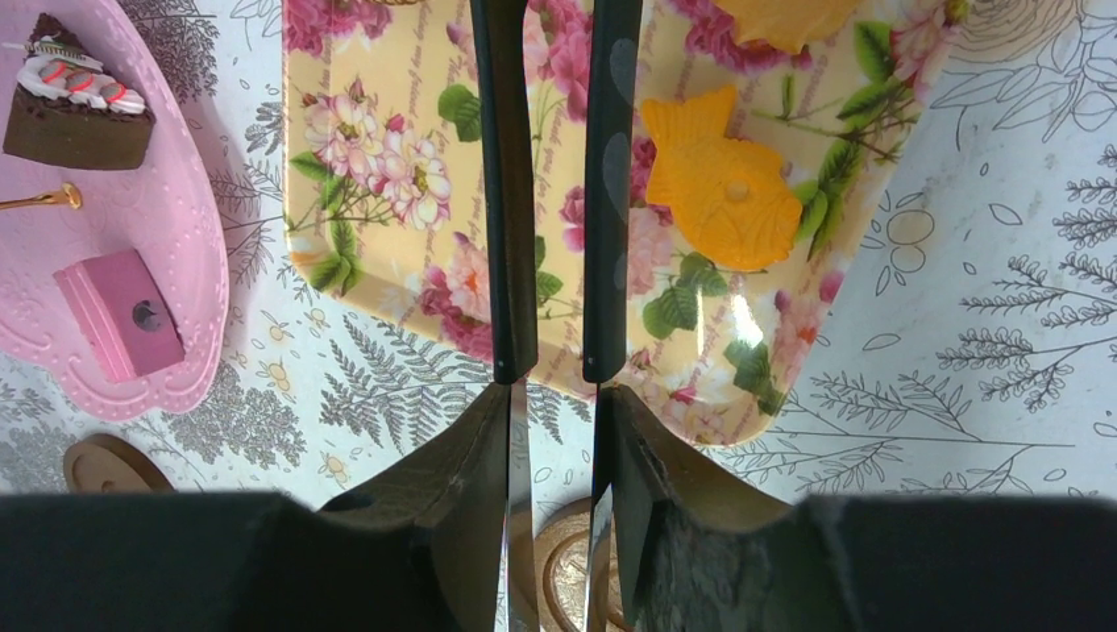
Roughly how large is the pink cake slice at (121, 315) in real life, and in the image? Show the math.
Real span ≈ 6.4 cm
Endpoints: (93, 258), (151, 373)
Span in the image = √((151 - 93)² + (373 - 258)²) = 129 px
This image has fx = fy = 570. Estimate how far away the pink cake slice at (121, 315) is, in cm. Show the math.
Depth = focal length × real span / span in the image = 570 × 6.4 / 129 = 28.3 cm
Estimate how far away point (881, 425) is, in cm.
20.0
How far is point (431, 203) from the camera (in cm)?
22.8
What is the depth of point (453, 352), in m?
0.257
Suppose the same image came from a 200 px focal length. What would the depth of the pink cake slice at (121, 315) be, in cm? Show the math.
Depth = focal length × real span / span in the image = 200 × 6.4 / 129 = 9.9 cm
